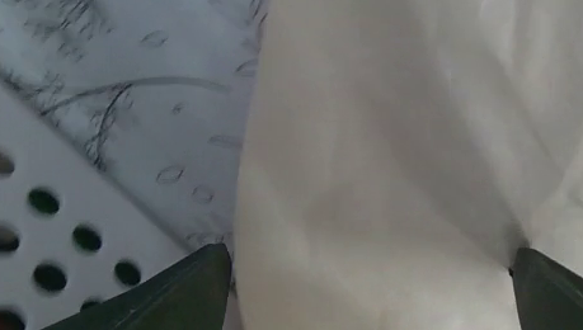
If you stretched a string from pixel (509, 57) straight to pixel (281, 201), how long would it be?
a. 7 cm b. 5 cm c. 11 cm
a
Tell me the distance from the viewpoint to pixel (409, 135).
a. 25 cm b. 13 cm
b
Is the gap between the camera and pixel (0, 184) smaller than 7.9 cm?
a. No b. Yes
a
Which object lies further away from the lens, pixel (111, 173) or pixel (509, 57)?
a. pixel (509, 57) b. pixel (111, 173)
b
Pixel (26, 156): less than 11 cm from camera?
a. Yes b. No
b
Please compute the straight-line distance between pixel (111, 173) and pixel (0, 184).
a. 3 cm b. 2 cm
a
Camera distance of pixel (366, 102)?
a. 13 cm b. 24 cm c. 42 cm d. 8 cm
a
